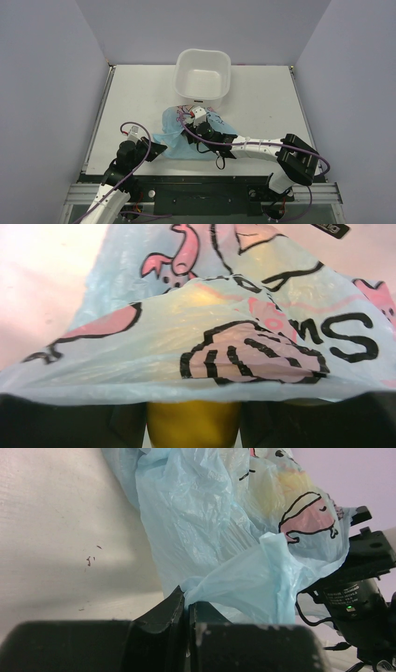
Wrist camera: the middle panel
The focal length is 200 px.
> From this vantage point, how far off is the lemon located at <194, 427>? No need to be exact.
Looks like 8 cm.
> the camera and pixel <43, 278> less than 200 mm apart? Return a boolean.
false
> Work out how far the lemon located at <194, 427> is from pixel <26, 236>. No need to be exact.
40 cm
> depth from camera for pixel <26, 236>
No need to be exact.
Close to 31 cm.
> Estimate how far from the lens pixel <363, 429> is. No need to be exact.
Estimated at 3 cm.
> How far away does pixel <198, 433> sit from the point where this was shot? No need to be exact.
Looks like 8 cm.
